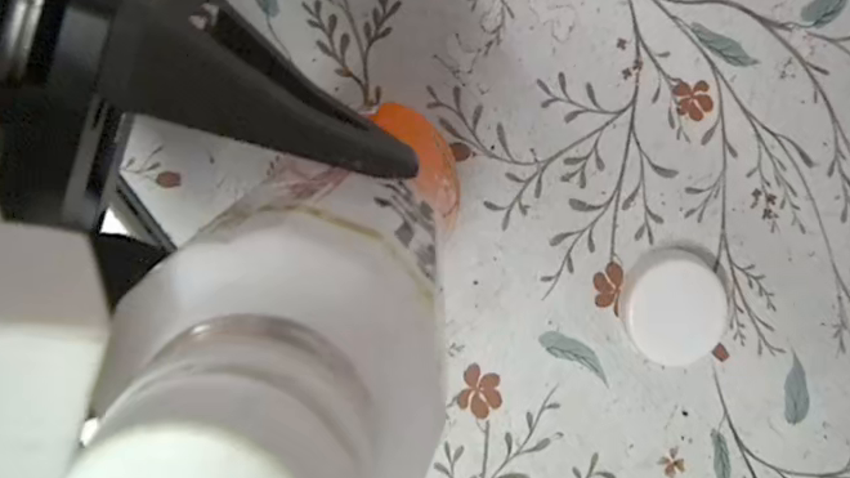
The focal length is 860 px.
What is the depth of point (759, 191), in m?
0.333
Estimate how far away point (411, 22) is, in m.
0.317
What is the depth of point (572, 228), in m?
0.328
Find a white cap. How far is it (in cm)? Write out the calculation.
Location: (676, 312)
Endpoints: (645, 255), (700, 355)
Size in pixels = √((700 − 645)² + (355 − 255)²) = 114 px
Actual size ≈ 4.2 cm
Depth = focal length × actual size ÷ size in pixels = 860 × 4.2 ÷ 114 = 31.7 cm
